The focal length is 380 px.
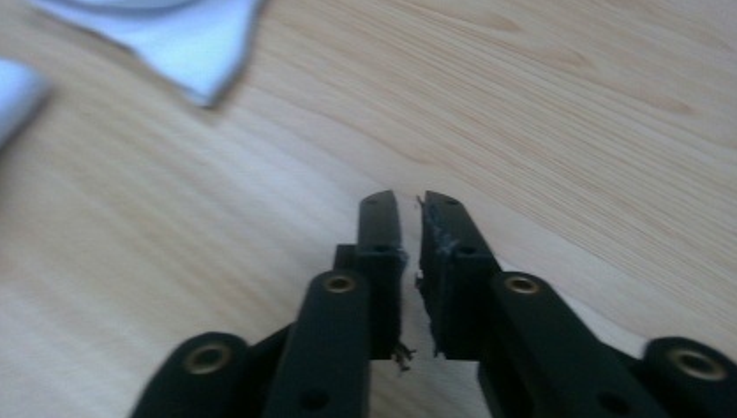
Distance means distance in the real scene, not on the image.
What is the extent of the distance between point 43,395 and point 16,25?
0.469 feet

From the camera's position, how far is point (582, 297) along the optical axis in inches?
4.98

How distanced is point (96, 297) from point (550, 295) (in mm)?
118

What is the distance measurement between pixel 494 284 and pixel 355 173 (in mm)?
78

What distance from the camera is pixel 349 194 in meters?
0.134

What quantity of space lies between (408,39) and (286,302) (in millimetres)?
126

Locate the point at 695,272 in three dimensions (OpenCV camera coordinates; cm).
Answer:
(11.7, 2.3, 13.5)

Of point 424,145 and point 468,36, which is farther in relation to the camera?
point 468,36

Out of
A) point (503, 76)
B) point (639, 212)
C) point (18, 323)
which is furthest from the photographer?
point (503, 76)

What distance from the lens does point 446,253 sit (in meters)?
0.075

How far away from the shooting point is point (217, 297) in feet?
0.371

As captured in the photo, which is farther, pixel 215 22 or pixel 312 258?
pixel 215 22

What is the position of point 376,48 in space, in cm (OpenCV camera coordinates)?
(0.3, -7.0, 16.7)

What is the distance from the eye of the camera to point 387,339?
3.07 inches

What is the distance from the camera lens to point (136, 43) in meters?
0.141

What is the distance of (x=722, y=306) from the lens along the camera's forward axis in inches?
5.15

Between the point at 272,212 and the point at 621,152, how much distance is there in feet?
0.464

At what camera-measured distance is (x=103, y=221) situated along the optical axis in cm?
11.9

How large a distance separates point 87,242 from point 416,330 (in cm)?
10.1

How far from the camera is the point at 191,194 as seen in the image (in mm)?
127

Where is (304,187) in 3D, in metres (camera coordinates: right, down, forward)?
(-0.022, -0.007, 0.133)

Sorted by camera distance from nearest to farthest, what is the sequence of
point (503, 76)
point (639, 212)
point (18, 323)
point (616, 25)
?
point (18, 323) → point (639, 212) → point (503, 76) → point (616, 25)
